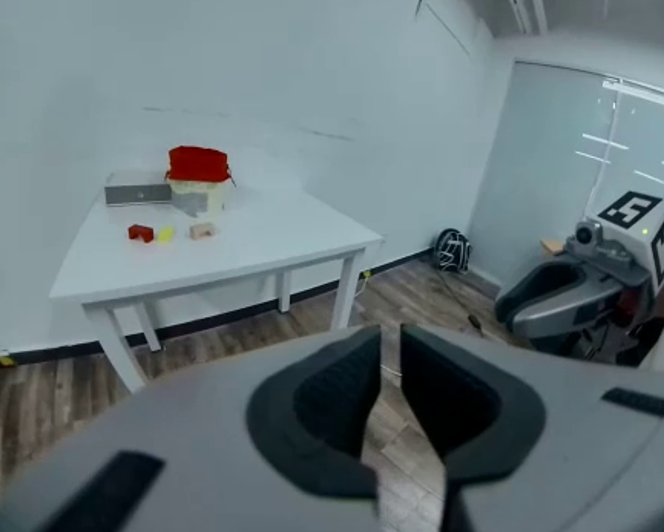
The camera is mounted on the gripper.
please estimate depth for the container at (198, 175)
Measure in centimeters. I'd say 63.3 centimeters.
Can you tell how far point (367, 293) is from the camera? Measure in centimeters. 180.4 centimeters.
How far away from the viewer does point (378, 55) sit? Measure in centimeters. I'd estimate 93.4 centimeters.
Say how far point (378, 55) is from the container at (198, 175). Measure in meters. ~1.133 meters
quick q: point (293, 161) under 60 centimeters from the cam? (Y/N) N.
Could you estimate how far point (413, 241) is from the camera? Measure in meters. Maybe 2.168 meters.
